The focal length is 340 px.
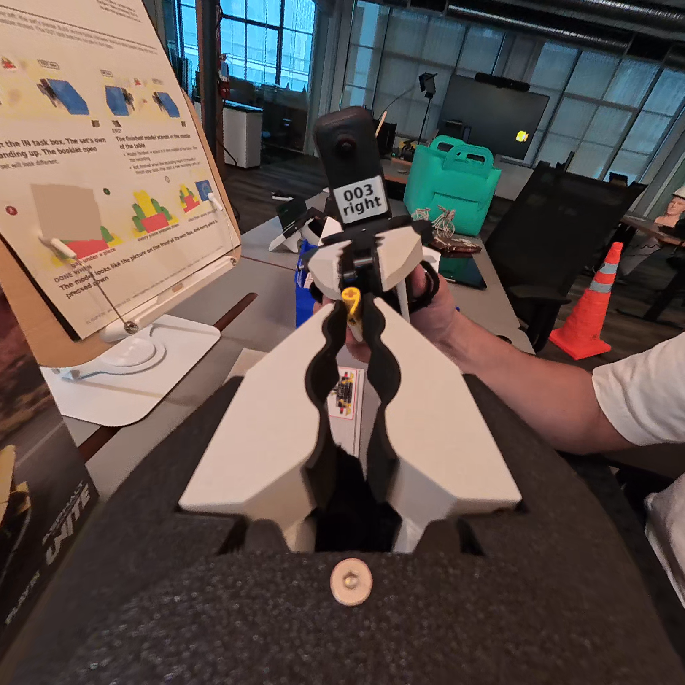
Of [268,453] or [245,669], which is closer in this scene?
[245,669]

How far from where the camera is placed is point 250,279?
745mm

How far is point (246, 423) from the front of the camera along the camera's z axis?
82mm

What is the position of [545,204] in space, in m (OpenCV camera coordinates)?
(0.802, -0.543, 1.305)

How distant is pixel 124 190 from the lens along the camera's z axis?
13.78 inches

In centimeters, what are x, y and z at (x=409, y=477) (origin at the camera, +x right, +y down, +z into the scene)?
(1.4, 2.8, 6.8)

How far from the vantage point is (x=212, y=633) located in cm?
4.5

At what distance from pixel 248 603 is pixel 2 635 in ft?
1.035

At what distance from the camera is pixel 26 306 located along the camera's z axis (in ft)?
0.872

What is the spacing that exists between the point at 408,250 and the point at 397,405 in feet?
0.373

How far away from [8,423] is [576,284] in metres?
4.175

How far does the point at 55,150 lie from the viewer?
0.960ft

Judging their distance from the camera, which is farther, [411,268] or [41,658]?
[411,268]

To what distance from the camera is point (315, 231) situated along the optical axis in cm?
92.2

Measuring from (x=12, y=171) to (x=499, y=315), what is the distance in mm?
841

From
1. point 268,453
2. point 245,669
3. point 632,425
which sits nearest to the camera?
point 245,669

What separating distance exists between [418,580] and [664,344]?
495 millimetres

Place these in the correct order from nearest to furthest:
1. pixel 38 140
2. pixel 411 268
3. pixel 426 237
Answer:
pixel 411 268
pixel 426 237
pixel 38 140

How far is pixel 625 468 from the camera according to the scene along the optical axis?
0.491 metres

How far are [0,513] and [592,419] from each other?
548 mm

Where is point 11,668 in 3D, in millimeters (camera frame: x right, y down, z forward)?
(-214, 213, 230)

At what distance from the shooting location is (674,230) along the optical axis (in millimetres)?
2873

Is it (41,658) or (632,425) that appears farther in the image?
(632,425)
